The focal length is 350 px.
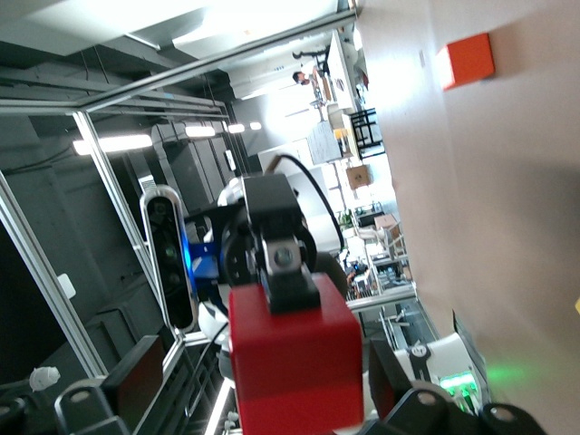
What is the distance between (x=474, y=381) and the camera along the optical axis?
828mm

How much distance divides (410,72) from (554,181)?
20.05 inches

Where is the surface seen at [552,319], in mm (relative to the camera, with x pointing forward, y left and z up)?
(431, -322, -125)

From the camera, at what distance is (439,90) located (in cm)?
62.3

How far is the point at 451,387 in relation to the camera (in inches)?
33.48

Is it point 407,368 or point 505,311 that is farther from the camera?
point 407,368

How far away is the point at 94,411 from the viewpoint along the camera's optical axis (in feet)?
0.325

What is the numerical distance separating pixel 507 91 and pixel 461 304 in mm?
584

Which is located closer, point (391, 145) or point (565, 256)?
point (565, 256)

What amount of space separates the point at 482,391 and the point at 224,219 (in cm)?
81.4

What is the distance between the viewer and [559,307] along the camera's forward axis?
16.05 inches

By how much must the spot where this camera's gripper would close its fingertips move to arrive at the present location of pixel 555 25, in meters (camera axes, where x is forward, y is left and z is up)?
(0.142, -0.242, 0.229)

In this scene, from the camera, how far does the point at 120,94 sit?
1459 mm

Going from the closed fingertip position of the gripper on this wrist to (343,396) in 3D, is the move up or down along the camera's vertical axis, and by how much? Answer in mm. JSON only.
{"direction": "down", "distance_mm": 20}

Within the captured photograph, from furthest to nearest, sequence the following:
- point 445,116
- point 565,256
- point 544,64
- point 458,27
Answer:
point 445,116 > point 458,27 > point 565,256 > point 544,64

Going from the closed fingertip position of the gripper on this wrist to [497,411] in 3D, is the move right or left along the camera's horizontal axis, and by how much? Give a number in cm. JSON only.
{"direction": "right", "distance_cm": 6.8}

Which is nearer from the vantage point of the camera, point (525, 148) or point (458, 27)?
point (525, 148)

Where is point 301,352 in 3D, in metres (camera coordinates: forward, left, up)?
(0.153, -0.004, -0.058)

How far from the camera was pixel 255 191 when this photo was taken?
0.711ft

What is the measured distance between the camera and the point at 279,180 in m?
0.233

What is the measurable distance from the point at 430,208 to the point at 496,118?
1.610ft

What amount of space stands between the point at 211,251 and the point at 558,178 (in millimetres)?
348

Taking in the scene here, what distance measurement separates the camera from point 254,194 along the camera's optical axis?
21.4 cm

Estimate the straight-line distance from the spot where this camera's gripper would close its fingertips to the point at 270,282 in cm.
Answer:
3.0

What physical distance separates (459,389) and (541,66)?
77.5cm

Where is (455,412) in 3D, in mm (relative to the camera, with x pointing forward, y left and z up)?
(103, -48, -58)

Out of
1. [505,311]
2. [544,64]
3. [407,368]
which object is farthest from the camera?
[407,368]
